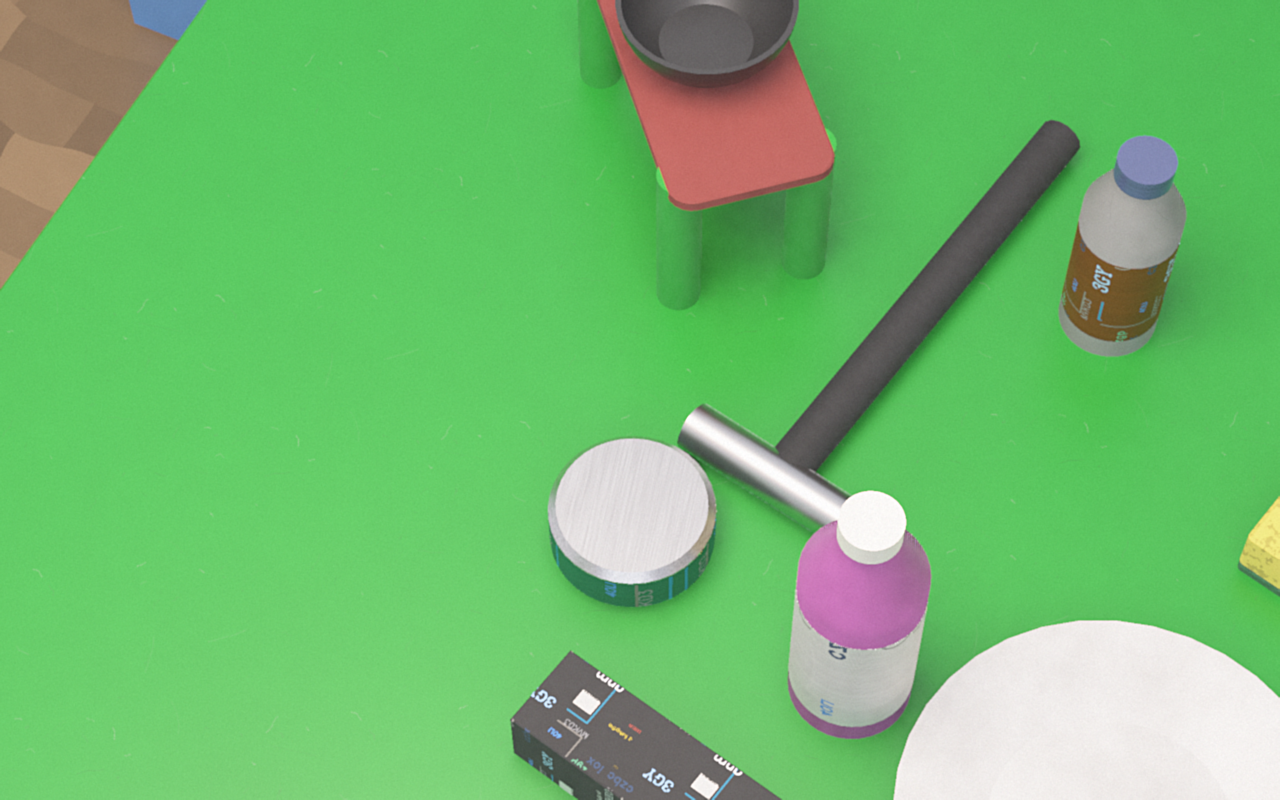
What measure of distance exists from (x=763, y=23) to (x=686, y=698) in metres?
0.35

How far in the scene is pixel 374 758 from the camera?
1.36 meters

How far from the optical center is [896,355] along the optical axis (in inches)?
57.15

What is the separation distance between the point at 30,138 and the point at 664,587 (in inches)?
56.15

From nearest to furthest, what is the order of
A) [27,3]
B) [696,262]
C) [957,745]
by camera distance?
[957,745]
[696,262]
[27,3]

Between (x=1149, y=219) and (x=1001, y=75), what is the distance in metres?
0.22

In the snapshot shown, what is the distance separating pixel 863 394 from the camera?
1439mm

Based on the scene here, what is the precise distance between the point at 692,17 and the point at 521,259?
16.5 cm

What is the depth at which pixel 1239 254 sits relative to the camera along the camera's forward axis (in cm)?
150.9

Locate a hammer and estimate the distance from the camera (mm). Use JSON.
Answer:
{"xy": [878, 353], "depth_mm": 1448}

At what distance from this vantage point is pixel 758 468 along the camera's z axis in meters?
1.41

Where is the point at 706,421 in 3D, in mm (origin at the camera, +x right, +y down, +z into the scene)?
(34, 11, 1426)

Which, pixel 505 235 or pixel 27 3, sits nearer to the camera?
pixel 505 235

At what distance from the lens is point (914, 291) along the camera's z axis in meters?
1.47

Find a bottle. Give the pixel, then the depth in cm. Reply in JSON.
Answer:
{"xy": [1124, 251], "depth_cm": 139.2}

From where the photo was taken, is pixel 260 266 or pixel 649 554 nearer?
pixel 649 554

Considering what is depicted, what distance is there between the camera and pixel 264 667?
1.38m

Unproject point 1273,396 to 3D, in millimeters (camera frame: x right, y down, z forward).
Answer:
(336, -2, 1463)

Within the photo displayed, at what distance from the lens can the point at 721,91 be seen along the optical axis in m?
1.43
